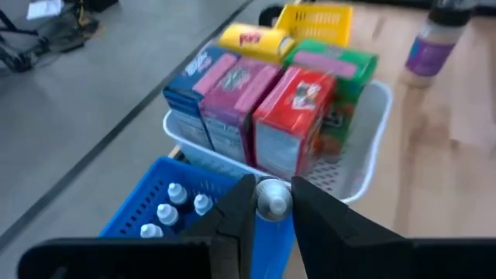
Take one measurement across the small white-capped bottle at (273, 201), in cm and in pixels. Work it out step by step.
Actual size ≈ 1.6 cm
Edge pixels: (273, 178), (273, 221)
Apparent size = 221 - 178 = 43 px
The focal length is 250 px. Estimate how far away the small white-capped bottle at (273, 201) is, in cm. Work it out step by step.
Distance from the camera = focal length * actual size / apparent size = 250 * 1.6 / 43 = 9.3 cm
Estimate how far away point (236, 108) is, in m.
0.189
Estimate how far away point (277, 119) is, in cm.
18.0
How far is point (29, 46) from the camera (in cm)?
229.3
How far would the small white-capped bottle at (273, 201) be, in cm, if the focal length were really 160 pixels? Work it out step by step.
Distance from the camera = focal length * actual size / apparent size = 160 * 1.6 / 43 = 6.0 cm
